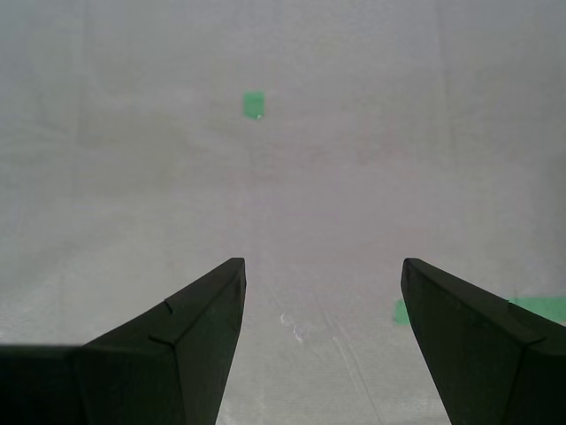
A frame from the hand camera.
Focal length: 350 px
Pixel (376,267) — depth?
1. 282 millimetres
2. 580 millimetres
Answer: 1
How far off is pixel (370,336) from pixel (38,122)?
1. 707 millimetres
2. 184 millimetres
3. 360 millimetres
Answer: 3
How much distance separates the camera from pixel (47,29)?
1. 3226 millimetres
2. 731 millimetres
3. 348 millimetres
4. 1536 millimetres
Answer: 3
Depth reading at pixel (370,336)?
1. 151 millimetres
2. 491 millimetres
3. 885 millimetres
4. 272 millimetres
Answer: 4
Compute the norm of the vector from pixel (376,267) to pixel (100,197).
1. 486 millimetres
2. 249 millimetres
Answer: 2
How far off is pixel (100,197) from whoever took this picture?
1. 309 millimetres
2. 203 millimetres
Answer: 1
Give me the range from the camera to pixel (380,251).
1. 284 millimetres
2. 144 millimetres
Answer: 1
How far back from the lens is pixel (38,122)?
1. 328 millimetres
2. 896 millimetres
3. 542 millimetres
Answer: 1
